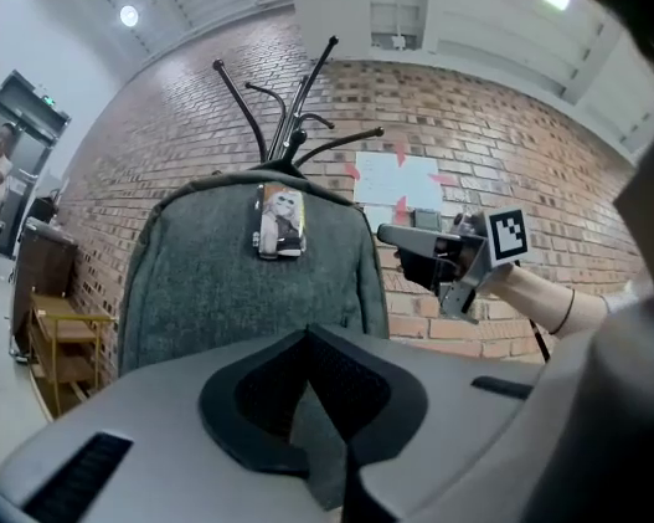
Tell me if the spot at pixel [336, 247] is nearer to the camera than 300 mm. yep
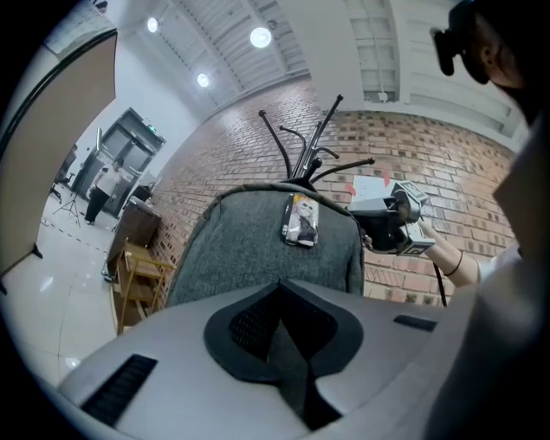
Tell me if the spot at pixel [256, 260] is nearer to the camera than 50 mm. nope
